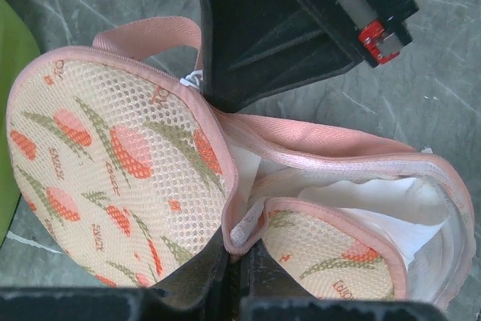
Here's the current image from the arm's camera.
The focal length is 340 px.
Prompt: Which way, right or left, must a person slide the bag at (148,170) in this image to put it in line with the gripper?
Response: right

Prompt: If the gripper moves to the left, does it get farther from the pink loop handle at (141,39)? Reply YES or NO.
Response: NO.

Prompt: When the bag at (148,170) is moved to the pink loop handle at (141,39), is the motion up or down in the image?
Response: up

